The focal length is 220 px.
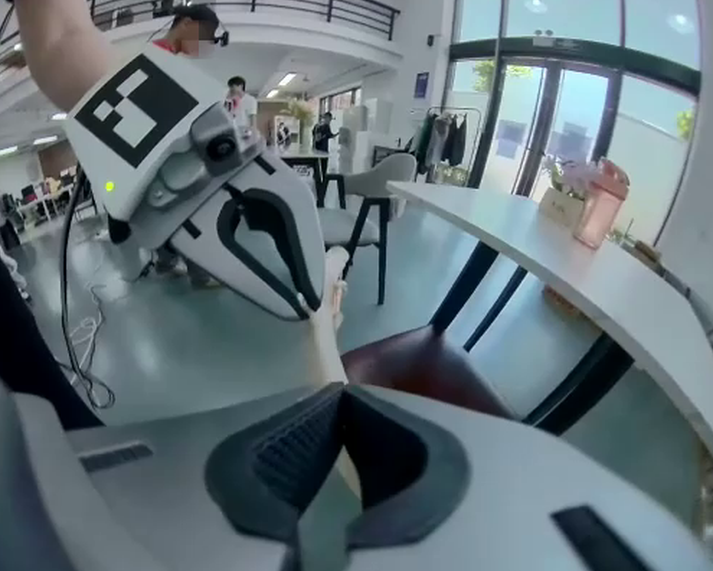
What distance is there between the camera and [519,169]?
2.523 metres

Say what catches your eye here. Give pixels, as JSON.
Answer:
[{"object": "rail", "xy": [320, 346]}, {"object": "pink bottle", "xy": [601, 202]}]

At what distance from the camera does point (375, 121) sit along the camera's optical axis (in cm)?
389.8

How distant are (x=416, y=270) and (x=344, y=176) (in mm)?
880

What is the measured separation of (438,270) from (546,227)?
1.342 metres

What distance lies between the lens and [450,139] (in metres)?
3.011

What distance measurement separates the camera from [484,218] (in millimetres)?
325

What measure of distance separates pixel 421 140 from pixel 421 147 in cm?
12.5

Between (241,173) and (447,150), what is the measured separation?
405.9 centimetres

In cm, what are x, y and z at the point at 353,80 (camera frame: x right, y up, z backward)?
(-4.4, 509.8, -412.7)

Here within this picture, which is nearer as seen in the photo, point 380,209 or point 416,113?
point 380,209

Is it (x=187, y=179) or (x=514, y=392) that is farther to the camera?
(x=514, y=392)

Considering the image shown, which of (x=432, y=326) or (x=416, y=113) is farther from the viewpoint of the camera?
(x=416, y=113)

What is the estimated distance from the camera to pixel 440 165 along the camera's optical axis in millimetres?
3432

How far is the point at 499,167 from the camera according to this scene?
9.112 feet

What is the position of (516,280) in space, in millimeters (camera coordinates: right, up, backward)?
(594, 15, -702)

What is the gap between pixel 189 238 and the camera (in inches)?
4.36

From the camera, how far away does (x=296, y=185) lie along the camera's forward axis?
5.51 inches
